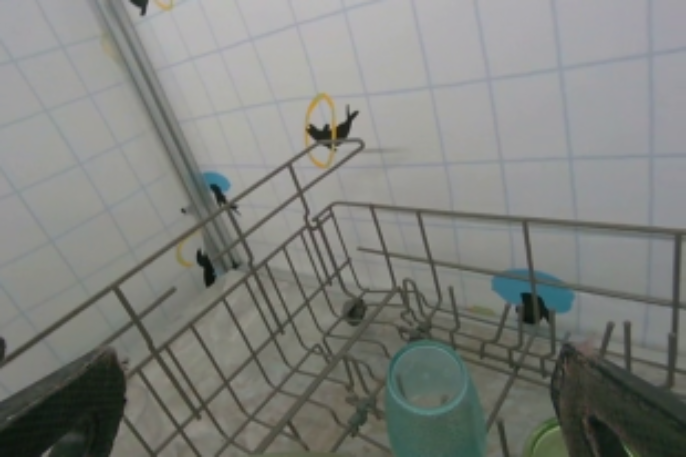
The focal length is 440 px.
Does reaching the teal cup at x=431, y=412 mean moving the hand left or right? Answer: Right.
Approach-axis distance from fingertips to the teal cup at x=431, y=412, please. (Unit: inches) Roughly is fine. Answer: 5in.
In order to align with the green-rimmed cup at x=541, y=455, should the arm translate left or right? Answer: Right.
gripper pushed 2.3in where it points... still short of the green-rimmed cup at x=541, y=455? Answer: Yes.
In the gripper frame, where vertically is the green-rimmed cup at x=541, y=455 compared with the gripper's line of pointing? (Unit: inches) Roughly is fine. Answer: Down by 6in.
